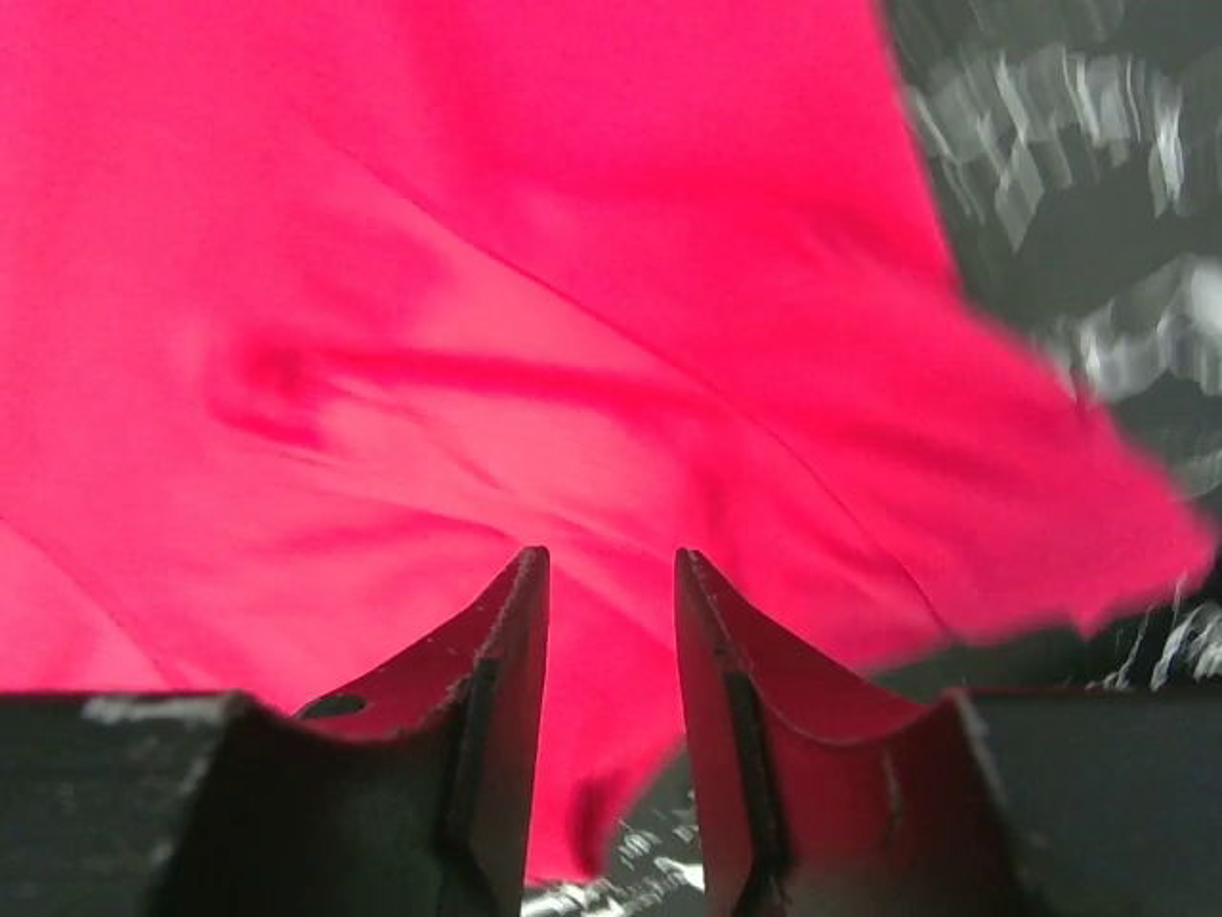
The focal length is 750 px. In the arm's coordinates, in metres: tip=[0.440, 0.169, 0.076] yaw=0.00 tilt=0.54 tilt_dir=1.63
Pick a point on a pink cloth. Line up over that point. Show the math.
Pink cloth: at (392, 295)
Spot straight below the gripper: (620, 460)
Gap right in the picture ≈ -0.060 m
Gap up in the picture ≈ 0.046 m
Picture right, in the arm's axes = (cos(yaw), sin(yaw)) = (cos(0.00), sin(0.00)) = (1.000, 0.000)
Picture up, in the arm's axes = (-sin(yaw), cos(yaw)) = (0.000, 1.000)
Move = gap right × picture right + gap up × picture up = -0.060 × (1.000, 0.000) + 0.046 × (0.000, 1.000) = (-0.060, 0.046) m
Target = tip + move = (0.440, 0.169) + (-0.060, 0.046) = (0.380, 0.215) m
Distance to move = √((-0.060)² + 0.046²) = 0.076 m
Lined up before the move (within 0.02 m)? 0.076 ≥ 0.02, so no
